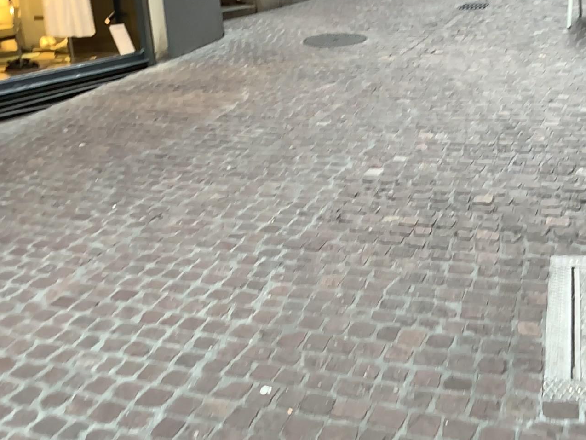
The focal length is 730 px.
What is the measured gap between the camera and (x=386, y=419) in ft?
7.21

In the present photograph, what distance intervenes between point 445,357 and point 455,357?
34mm

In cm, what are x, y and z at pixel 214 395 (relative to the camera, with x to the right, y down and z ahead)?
(-25, 56, 242)

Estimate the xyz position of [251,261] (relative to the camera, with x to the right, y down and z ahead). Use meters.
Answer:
(-0.18, 0.18, 3.33)

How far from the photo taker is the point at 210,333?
2.79 m

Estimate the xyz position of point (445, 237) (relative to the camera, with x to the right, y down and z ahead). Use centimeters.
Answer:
(70, 8, 332)

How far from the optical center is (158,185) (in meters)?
4.44

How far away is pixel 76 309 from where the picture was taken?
10.1 ft

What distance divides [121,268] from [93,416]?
110cm

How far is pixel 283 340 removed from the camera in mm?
2681

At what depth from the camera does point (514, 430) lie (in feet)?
6.85

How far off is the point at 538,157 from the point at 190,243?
6.59 feet

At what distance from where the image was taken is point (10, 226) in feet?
13.2

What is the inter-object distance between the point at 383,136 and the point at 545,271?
2054mm

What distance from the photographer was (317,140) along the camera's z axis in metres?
4.90

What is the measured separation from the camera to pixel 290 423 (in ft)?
7.35
